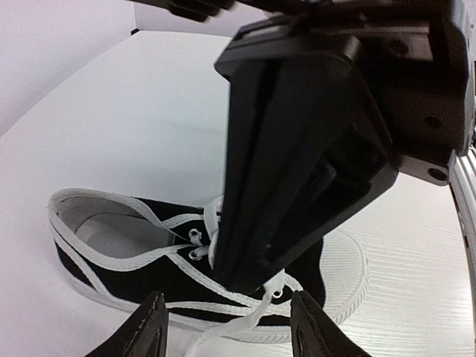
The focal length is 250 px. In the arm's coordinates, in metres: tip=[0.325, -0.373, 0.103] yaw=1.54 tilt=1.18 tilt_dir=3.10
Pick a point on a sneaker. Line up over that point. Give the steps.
Sneaker: pixel (124, 247)
Going straight down, the gripper lands at: (230, 305)
Error right in the picture ~ -0.077 m
Error up in the picture ~ 0.052 m
Picture right, in the arm's axes = (cos(yaw), sin(yaw)) = (cos(1.54), sin(1.54)) = (0.031, 1.000)
Picture up, in the arm's axes = (-sin(yaw), cos(yaw)) = (-1.000, 0.031)
Move = error right * picture right + error up * picture up = -0.077 * (0.031, 1.000) + 0.052 * (-1.000, 0.031) = (-0.054, -0.075) m
New position = tip + move = (0.325, -0.373) + (-0.054, -0.075) = (0.271, -0.448) m
Length of the move = sqrt((-0.054)**2 + (-0.075)**2) = 0.092 m
Lined up to begin with (within 0.02 m)? 0.092 >= 0.02, so no
